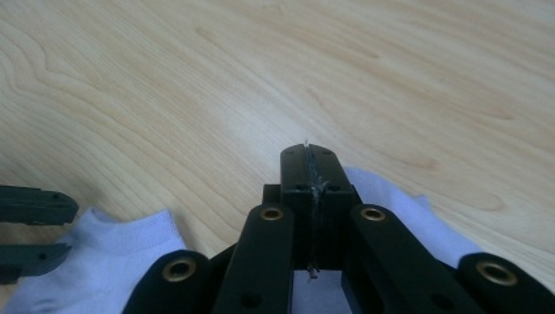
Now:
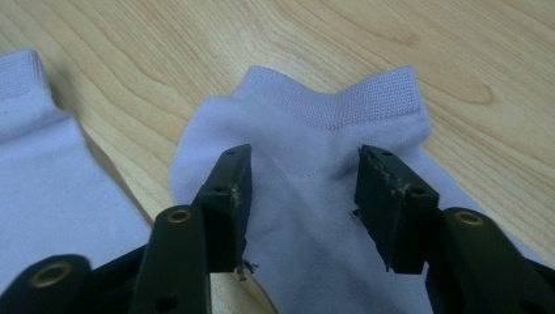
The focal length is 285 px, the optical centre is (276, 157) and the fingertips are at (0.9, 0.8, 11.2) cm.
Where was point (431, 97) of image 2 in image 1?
[456, 209]
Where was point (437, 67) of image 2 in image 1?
[455, 184]
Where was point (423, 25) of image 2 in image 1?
[438, 152]
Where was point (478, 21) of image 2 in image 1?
[478, 144]
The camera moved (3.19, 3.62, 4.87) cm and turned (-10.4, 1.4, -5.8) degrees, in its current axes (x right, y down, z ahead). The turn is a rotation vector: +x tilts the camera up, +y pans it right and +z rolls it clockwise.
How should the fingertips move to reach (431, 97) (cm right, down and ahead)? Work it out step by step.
Match in image 1: (456, 209)
Lens distortion: small
Without the rotation = (456, 209) rotated by (10.4, -1.4, 5.8) degrees = (439, 173)
Parallax in y = 173 - 97 = 76 px
Pixels from centre = 173 - 157 = 16 px
Depth = (focal length * move down - pixels from centre * move ahead) / parallax = (285 * 3.62 - 16 * 4.87) / 76 = (1031.7 - 77.92) / 76 = 953.78 / 76 = 12.5 cm
Right of the camera = (x - centre x) * depth / focal length = (431 - 276) * 12.5 / 285 = 6.8 cm
Down from the camera = (y - centre y) * depth / focal length = (97 - 157) * 12.5 / 285 = -2.6 cm
Offset = (right, down, depth) - fingertips = (6.8, -2.6, 12.5) - (0.9, 0.8, 11.2) = (5.9, -3.4, 1.3) cm
If I closed now, would that point be between the fingertips? no
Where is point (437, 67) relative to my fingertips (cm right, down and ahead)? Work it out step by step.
Match in image 1: (455, 184)
Lens distortion: small
Without the rotation = (455, 184) rotated by (10.4, -1.4, 5.8) degrees = (443, 149)
Parallax in y = 149 - 67 = 82 px
Pixels from centre = 149 - 157 = -8 px
Depth = (focal length * move down - pixels from centre * move ahead) / parallax = (285 * 3.62 - (-8) * 4.87) / 82 = (1031.7 - (-38.96)) / 82 = 1070.66 / 82 = 13.1 cm
Right of the camera = (x - centre x) * depth / focal length = (437 - 276) * 13.1 / 285 = 7.4 cm
Down from the camera = (y - centre y) * depth / focal length = (67 - 157) * 13.1 / 285 = -4.1 cm
Offset = (right, down, depth) - fingertips = (7.4, -4.1, 13.1) - (0.9, 0.8, 11.2) = (6.5, -4.9, 1.9) cm
If I closed now, would that point be between the fingertips? no
